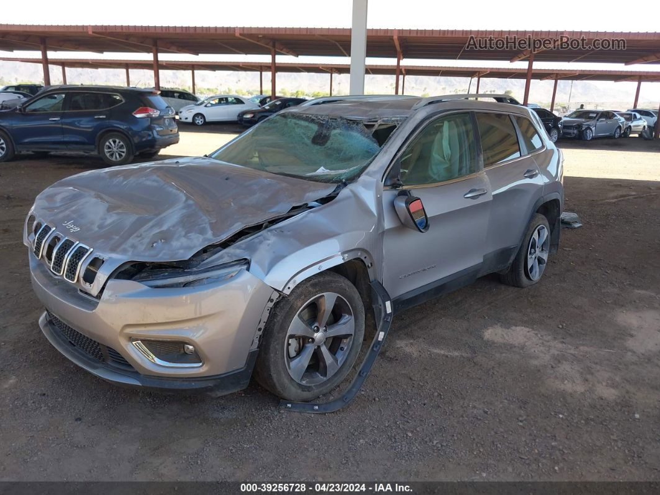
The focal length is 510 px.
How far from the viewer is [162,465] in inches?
97.2

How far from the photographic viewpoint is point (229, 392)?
104 inches

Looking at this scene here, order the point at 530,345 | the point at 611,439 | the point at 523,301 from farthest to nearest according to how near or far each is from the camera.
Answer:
the point at 523,301 → the point at 530,345 → the point at 611,439

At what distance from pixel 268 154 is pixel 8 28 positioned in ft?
84.5

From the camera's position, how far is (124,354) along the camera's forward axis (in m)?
2.55

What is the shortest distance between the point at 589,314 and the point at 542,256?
80cm

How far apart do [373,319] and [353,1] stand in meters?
8.18

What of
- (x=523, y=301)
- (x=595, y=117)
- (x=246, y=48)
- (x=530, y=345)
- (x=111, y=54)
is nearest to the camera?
(x=530, y=345)

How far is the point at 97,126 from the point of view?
36.4 ft

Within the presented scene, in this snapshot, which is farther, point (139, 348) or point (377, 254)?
point (377, 254)

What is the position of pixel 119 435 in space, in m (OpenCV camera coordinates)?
(-1.09, 0.98, 2.67)

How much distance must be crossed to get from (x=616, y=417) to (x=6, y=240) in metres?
6.09

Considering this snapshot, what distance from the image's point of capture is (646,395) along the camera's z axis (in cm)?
320

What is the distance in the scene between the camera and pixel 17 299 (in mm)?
4199

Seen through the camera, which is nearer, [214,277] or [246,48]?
[214,277]

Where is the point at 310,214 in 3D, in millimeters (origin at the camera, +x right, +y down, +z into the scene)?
(-110, -186, 2881)

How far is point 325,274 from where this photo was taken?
9.45ft

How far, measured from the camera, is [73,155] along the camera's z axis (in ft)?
42.6

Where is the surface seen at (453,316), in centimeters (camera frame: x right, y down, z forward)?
(102, 57, 424)

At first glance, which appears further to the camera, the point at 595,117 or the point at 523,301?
the point at 595,117

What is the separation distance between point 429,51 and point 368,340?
86.4 ft

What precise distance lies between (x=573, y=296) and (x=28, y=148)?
454 inches

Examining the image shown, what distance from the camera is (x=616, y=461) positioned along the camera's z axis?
2606 mm
